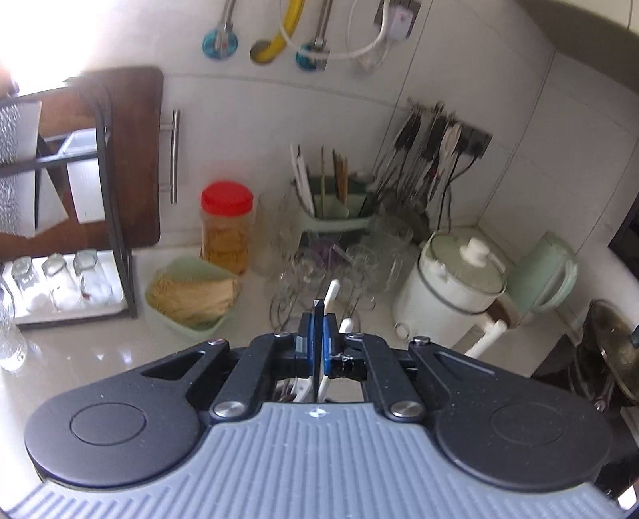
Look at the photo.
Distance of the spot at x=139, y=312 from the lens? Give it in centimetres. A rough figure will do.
Roughly 44 centimetres.

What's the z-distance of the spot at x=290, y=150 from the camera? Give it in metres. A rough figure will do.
The depth is 0.55 metres.

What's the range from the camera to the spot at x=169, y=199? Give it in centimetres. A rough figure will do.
Approximately 45 centimetres.

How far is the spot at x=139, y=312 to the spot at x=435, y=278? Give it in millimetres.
Roughly 507 millimetres in a straight line.

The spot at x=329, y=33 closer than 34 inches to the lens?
Yes

